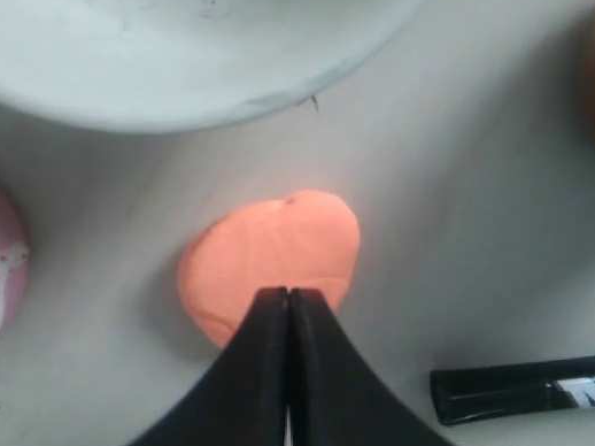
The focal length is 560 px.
point column 456, row 122 z distance from camera = 163 mm.
more distant: point column 437, row 417 or point column 194, row 444 = Point column 437, row 417.
point column 431, row 245 camera range = 173 mm.
point column 366, row 433 depth estimate = 70 mm.
depth to point column 446, row 90 = 160 mm.
